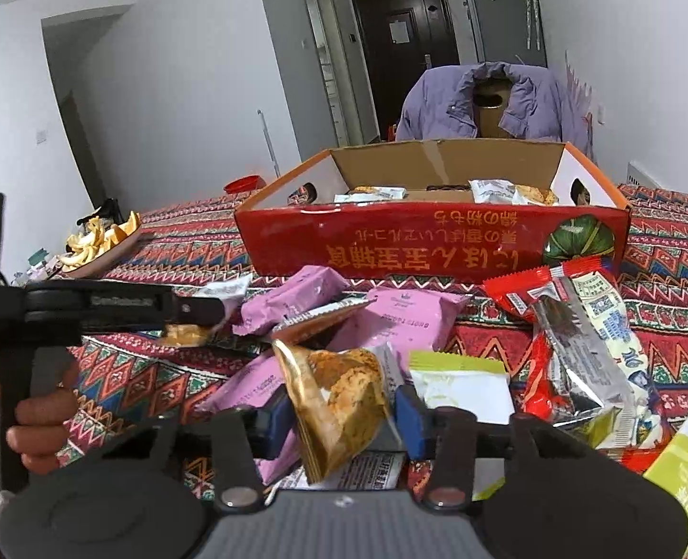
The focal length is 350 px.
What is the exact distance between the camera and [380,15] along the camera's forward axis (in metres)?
3.559

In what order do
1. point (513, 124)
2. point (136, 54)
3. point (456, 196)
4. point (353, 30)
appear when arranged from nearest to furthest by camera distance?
1. point (456, 196)
2. point (513, 124)
3. point (136, 54)
4. point (353, 30)

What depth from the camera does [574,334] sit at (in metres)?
0.164

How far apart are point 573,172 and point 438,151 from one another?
175 millimetres

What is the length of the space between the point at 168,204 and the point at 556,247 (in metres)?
3.868

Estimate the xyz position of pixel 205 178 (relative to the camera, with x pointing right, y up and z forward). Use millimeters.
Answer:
(-1309, 974, 3096)

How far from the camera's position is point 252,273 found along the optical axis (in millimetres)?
353

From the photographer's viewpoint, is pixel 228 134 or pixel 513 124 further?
pixel 228 134

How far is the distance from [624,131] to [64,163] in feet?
11.150

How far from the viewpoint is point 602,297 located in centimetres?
18.2

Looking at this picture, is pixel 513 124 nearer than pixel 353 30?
Yes

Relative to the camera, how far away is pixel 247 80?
2432 mm

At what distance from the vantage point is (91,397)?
23.7cm

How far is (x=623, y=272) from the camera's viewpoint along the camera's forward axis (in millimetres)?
236

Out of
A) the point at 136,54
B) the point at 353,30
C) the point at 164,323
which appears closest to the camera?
the point at 164,323

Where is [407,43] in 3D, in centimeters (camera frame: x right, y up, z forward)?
(78.9, 300.2, 370.4)

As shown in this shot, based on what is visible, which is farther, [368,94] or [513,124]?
[368,94]

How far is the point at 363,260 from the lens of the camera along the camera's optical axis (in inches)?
11.34

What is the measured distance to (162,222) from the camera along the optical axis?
63.5 cm

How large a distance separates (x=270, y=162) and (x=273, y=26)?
116.7 cm

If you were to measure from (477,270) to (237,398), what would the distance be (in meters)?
0.191

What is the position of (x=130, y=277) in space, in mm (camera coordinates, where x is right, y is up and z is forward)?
(-300, 8, 434)

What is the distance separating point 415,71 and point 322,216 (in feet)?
14.987
